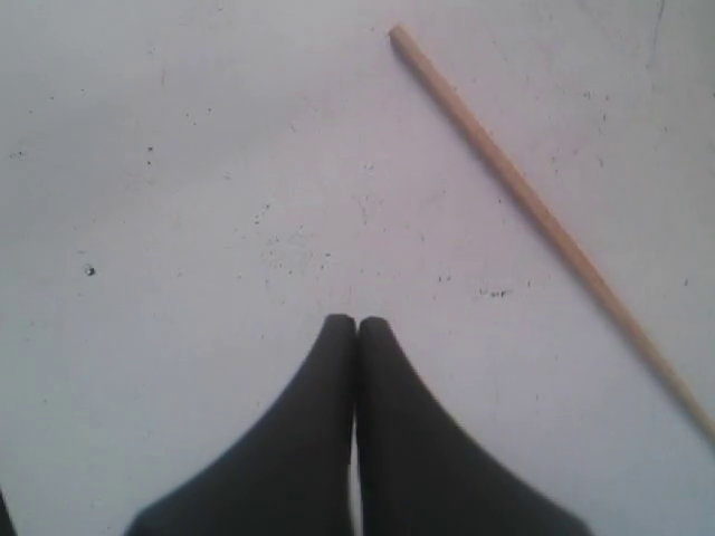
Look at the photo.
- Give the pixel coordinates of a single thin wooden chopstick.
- [536, 212]
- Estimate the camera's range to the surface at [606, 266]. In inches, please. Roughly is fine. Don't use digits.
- Ten inches.
